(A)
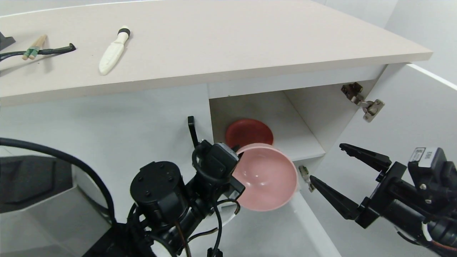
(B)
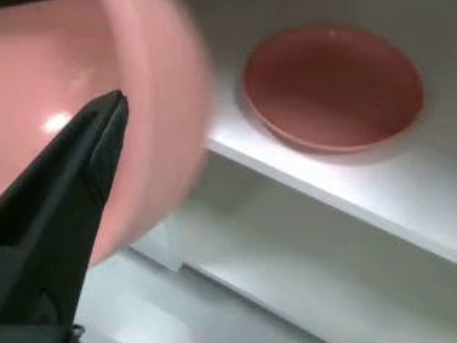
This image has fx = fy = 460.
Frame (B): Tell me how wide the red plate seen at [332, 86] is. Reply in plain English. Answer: 161 millimetres, roughly.
